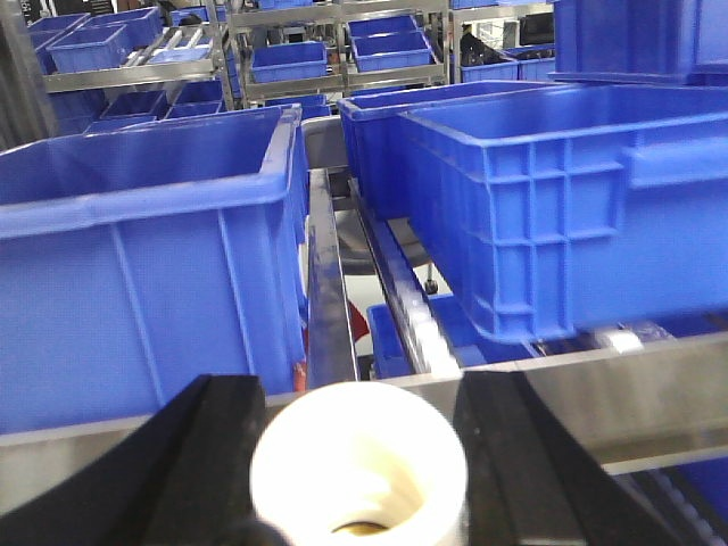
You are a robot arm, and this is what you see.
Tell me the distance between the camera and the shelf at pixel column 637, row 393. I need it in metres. 0.394
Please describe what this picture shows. The picture shows large blue plastic bins resting on a metal rack, with more blue bins in the background and a white rounded object between dark gripper parts in the foreground.
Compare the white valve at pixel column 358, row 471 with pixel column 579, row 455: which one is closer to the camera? pixel column 579, row 455
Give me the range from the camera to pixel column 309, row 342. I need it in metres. 0.455
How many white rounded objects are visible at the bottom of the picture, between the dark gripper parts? One
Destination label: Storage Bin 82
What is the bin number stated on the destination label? 82
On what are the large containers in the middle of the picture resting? On a metal rack
